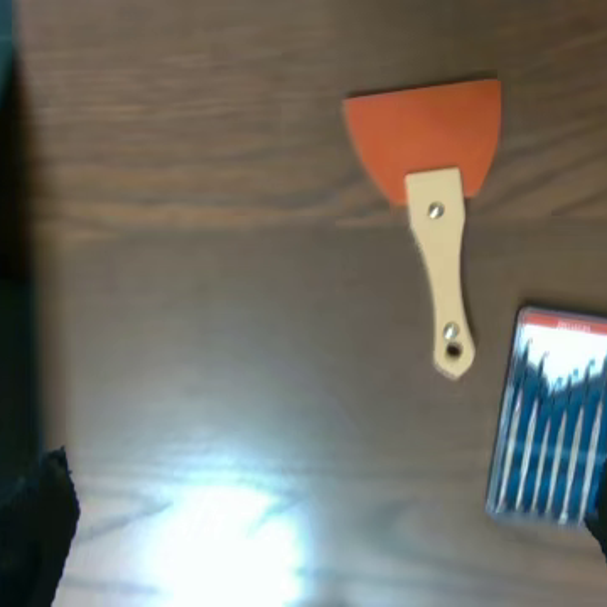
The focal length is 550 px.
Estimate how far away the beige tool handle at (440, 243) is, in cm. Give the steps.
True span ≈ 12.8 cm
Edge pixels: (432, 170), (456, 378)
Span in pixels = √((456 − 432)² + (378 − 170)²) = 209 px
Depth = focal length × true span ÷ span in pixels = 550 × 12.8 ÷ 209 = 33.7 cm
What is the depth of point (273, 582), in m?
0.364
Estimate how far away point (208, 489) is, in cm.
36.5
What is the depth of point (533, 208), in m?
0.348
